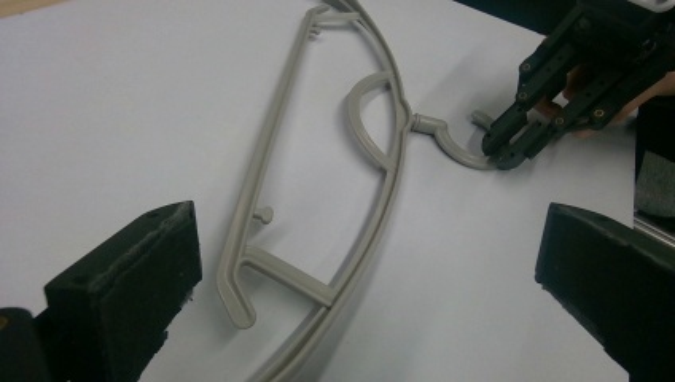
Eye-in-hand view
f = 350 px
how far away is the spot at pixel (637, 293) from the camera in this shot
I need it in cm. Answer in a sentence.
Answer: The distance from the camera to the spot at pixel (637, 293) is 7 centimeters.
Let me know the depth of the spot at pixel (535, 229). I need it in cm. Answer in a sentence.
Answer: The distance between the lens and the spot at pixel (535, 229) is 23 centimeters.
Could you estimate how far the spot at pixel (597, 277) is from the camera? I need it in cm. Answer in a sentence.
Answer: The scene depth at the spot at pixel (597, 277) is 7 centimeters.
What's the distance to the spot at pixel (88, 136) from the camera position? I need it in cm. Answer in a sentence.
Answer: The camera is separated from the spot at pixel (88, 136) by 22 centimeters.
